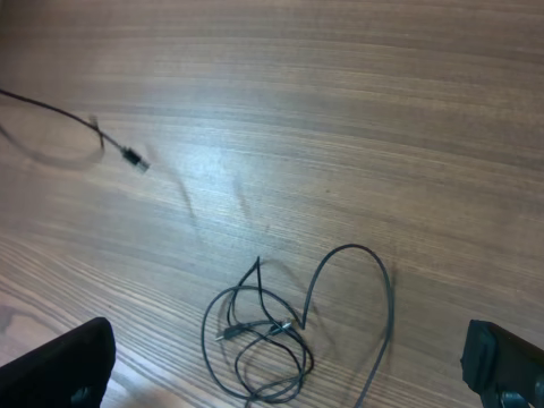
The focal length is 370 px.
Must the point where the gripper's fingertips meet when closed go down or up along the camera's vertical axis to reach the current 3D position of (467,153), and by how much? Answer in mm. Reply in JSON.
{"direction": "up", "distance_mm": 95}

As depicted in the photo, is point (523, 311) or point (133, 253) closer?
point (523, 311)

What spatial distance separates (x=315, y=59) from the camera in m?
0.522

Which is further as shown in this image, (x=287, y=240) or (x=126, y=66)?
(x=126, y=66)

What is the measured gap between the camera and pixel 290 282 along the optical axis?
0.470 m

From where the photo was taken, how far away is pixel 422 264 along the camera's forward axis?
0.419 metres

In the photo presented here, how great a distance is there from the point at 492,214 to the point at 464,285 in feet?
0.285

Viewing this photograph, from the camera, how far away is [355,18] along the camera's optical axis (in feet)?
1.683

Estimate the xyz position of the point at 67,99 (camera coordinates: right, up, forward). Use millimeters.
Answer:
(-367, 189, 682)

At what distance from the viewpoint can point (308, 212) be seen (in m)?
0.480

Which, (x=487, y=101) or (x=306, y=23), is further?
(x=306, y=23)

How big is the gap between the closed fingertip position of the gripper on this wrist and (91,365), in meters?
0.048

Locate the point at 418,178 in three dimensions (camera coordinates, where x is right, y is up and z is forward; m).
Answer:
(0.181, 0.031, 0.440)

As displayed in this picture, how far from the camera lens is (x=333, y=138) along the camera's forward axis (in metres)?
0.489

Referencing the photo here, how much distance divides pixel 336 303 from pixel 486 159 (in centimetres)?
24.9

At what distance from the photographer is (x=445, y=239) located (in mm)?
416

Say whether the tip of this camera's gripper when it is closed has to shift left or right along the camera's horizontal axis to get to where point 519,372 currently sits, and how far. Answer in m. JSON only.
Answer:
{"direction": "right", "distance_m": 0.045}

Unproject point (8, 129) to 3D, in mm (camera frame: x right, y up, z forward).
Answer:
(-496, 140, 721)

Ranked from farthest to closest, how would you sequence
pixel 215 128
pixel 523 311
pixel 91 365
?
pixel 215 128 > pixel 523 311 > pixel 91 365

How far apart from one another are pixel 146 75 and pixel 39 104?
0.779 ft

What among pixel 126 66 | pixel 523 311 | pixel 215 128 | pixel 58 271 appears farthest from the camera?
pixel 126 66

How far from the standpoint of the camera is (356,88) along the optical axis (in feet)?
1.613

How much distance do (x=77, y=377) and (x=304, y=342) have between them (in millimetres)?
399

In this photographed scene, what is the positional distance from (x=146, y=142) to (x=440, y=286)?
0.476 metres

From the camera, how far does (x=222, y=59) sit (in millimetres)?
580

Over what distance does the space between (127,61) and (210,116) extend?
8.28 inches

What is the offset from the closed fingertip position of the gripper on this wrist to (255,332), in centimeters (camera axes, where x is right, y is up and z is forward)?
(-2.6, -12.9, 37.6)
